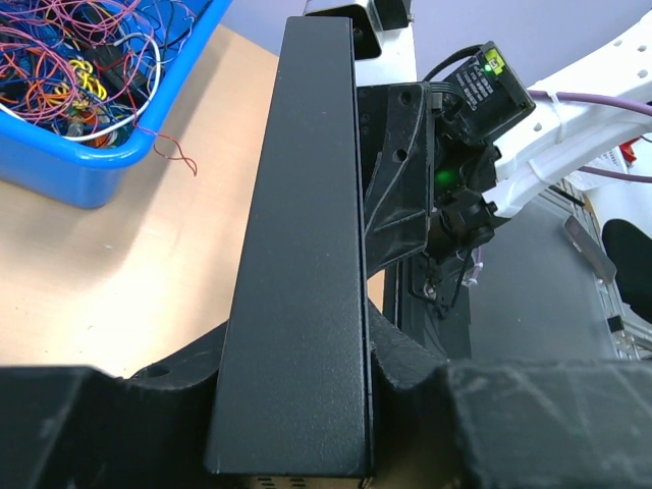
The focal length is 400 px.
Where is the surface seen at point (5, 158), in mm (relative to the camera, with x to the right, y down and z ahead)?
(-275, -78, 335)

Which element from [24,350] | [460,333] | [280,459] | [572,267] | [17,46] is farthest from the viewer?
[572,267]

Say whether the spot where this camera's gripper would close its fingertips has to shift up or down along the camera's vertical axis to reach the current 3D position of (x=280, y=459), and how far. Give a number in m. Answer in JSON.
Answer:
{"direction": "down", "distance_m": 0.017}

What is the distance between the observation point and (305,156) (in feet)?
0.34

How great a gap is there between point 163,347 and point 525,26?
0.71m

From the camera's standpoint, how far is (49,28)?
0.42 metres

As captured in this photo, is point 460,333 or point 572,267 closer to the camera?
point 460,333

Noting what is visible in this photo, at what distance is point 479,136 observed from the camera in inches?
11.70

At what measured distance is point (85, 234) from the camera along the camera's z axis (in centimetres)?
40.0

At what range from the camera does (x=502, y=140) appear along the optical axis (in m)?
0.36

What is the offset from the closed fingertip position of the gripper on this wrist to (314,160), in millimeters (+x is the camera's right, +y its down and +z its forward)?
(2, -39, -46)

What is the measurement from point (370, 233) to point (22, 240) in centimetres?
34.3

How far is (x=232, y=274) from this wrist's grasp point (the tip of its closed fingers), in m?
0.33

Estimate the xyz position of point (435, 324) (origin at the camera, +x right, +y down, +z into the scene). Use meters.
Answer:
(0.153, 0.106, 0.571)

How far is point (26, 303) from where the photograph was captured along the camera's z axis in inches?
13.71

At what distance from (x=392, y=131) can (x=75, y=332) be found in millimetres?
326

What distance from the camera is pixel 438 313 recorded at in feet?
1.92

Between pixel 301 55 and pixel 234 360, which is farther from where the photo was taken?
pixel 301 55

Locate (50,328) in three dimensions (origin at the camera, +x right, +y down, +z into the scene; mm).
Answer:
(-246, 69, 348)

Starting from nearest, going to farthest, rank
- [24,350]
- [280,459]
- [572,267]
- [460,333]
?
[280,459] → [24,350] → [460,333] → [572,267]

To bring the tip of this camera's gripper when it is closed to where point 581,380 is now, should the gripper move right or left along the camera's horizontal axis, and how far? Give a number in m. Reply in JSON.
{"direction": "right", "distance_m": 0.027}

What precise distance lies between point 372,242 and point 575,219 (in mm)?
883

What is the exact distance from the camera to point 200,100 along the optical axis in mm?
559

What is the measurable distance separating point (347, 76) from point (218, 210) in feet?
1.27

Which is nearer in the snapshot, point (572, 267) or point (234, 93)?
point (234, 93)

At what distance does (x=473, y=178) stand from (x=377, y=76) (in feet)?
0.49

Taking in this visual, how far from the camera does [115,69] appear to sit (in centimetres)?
43.9
